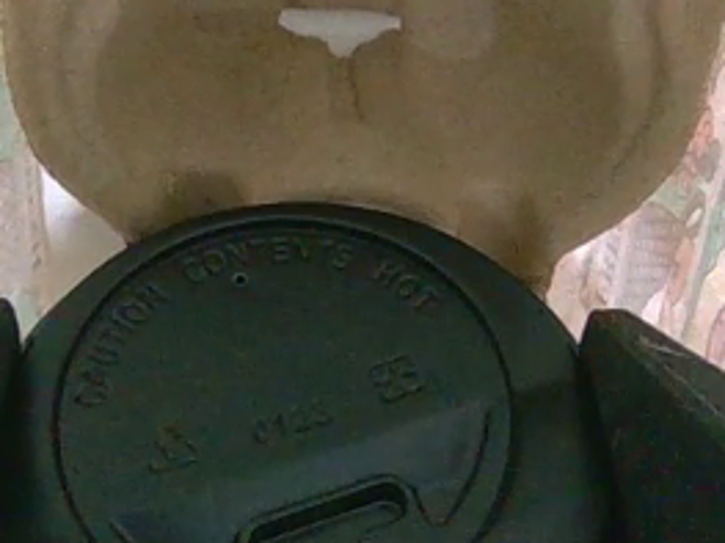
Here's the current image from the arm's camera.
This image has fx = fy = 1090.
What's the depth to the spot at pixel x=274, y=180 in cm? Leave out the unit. 16.1
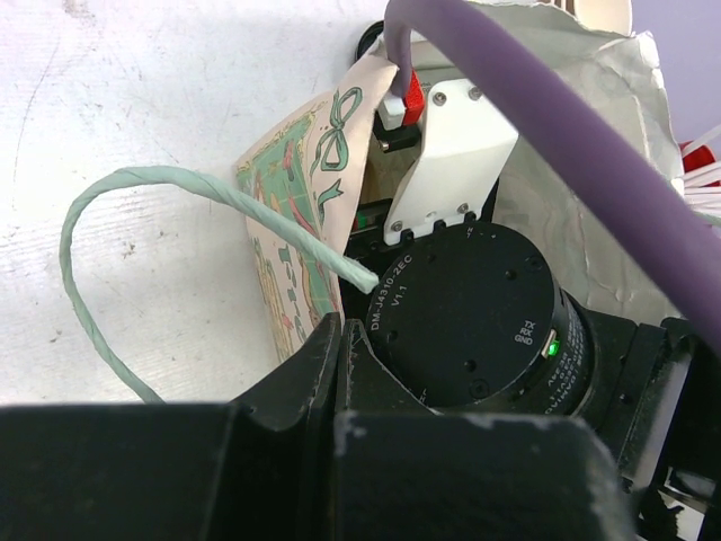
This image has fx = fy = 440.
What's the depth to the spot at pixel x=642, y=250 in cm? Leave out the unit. 5.2
